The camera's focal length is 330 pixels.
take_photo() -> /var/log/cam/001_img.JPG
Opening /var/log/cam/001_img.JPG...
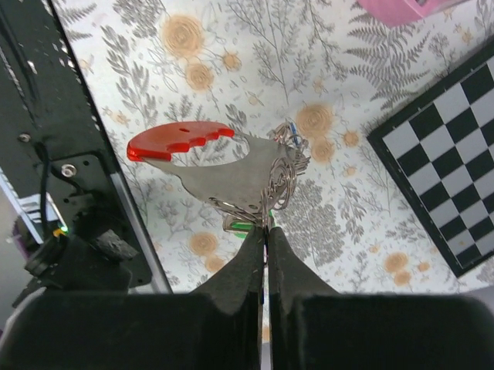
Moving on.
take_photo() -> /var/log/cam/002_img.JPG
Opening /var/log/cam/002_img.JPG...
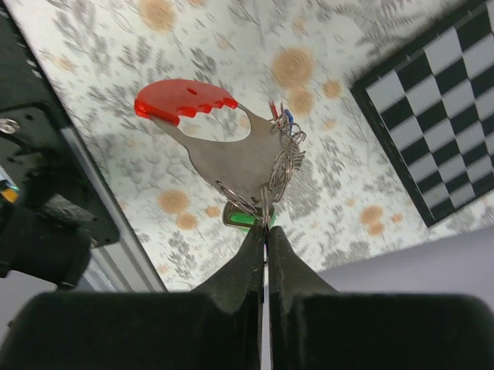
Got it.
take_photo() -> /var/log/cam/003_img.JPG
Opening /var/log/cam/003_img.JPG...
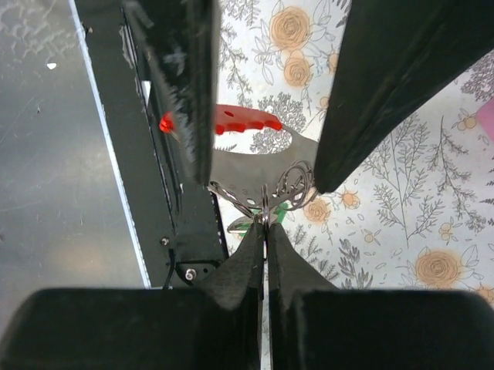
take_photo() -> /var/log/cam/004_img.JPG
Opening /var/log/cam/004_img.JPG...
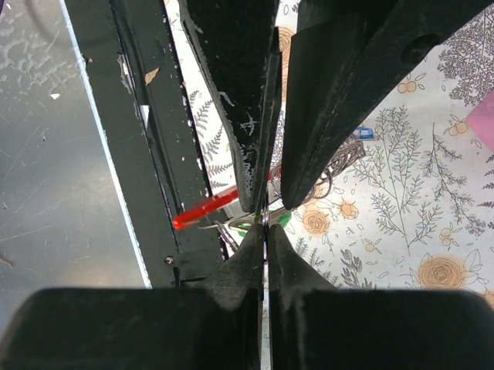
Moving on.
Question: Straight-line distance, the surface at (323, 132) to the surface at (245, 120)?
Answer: 2.4 cm

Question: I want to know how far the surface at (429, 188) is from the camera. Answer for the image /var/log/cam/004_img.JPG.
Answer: 32.1 cm

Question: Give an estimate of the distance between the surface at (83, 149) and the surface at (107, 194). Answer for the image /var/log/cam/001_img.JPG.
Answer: 5.8 cm

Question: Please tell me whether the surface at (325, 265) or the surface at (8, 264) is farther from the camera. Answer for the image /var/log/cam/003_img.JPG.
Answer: The surface at (8, 264)

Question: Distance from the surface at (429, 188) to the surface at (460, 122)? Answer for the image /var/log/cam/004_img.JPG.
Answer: 6.8 cm

